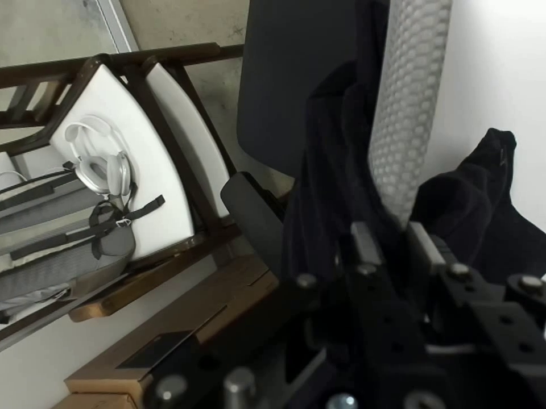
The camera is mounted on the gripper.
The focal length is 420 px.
the spot at [237, 179] distance to camera (millimetres): 763
distance the spot at [178, 36] to the spot at [237, 179] (millimetres): 1051
depth at the spot at [385, 284] (millimetres): 118
the spot at [178, 36] distance to camera (millimetres): 1592
the spot at [149, 329] distance from lens (millimetres): 1165
camera depth of the spot at [218, 193] (millimetres): 1041
farther from lens, the spot at [393, 246] or the spot at [39, 123]: spot at [39, 123]
